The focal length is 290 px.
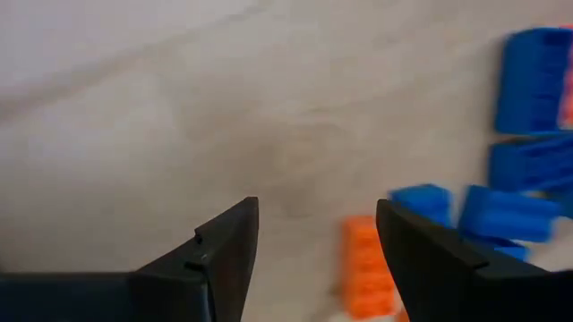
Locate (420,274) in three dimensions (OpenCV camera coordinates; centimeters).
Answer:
(3.4, 2.9, 7.5)

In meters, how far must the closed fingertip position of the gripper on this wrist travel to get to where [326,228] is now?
0.082

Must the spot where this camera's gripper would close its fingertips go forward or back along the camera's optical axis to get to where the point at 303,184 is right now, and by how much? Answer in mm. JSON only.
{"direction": "forward", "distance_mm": 67}

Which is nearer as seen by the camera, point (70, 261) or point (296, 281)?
point (70, 261)

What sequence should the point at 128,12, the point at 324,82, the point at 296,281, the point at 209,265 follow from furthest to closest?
the point at 296,281, the point at 324,82, the point at 128,12, the point at 209,265

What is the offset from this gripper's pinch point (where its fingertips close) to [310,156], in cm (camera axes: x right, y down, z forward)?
(0.3, -2.3, 6.5)

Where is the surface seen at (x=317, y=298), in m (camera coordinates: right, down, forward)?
(0.019, 0.091, 0.196)

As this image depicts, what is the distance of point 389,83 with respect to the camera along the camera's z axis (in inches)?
6.91

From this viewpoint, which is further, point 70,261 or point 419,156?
point 419,156

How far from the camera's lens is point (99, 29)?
13.7cm

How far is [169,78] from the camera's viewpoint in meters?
0.148

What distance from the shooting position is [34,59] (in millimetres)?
133

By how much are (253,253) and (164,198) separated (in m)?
0.083

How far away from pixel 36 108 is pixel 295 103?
129 millimetres

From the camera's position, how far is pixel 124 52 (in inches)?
5.54

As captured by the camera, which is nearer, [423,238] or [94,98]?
[423,238]

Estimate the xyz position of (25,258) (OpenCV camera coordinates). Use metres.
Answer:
(-0.138, 0.050, 0.151)

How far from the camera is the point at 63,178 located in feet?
0.481

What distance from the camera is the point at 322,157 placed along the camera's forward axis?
0.578 feet

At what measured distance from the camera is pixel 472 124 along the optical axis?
0.195 metres

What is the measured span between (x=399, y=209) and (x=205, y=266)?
0.200ft

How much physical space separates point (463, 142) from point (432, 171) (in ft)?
0.095

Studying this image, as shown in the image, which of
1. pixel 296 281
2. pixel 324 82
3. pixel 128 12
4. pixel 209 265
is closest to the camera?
pixel 209 265

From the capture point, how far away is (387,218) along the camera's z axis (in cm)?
9.4

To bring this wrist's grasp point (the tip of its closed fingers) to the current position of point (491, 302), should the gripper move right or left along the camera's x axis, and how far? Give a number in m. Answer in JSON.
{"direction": "right", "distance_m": 0.026}

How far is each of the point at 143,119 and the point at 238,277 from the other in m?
0.105

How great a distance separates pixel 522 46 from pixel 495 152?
0.225ft
